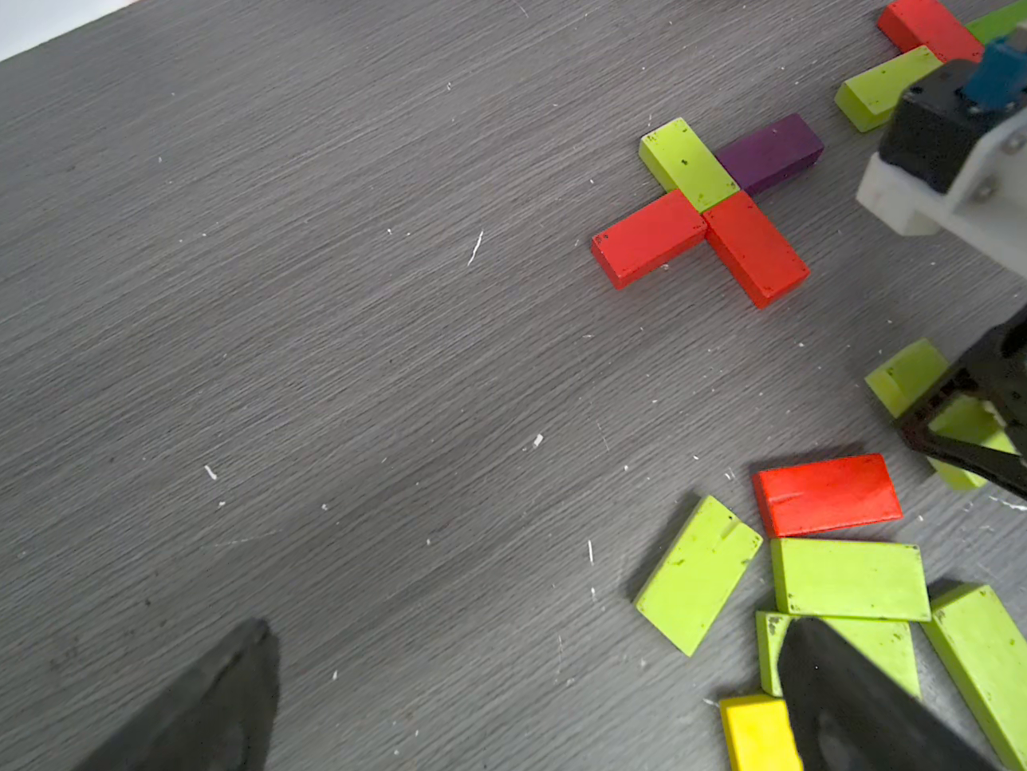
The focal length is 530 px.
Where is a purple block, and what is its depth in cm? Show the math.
Pixel: (780, 151)
Endpoints: (731, 175), (814, 134)
Apparent size = sqrt((814 - 731)^2 + (175 - 134)^2) = 93 px
Actual size: about 5.6 cm
Depth = focal length * actual size / apparent size = 530 * 5.6 / 93 = 31.9 cm
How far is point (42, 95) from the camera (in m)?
0.41
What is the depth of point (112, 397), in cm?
31.0
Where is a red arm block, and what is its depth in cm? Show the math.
Pixel: (663, 231)
Endpoints: (601, 266), (695, 211)
Apparent size = sqrt((695 - 601)^2 + (266 - 211)^2) = 109 px
Actual size: about 6.2 cm
Depth = focal length * actual size / apparent size = 530 * 6.2 / 109 = 30.1 cm
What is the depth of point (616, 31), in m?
0.38
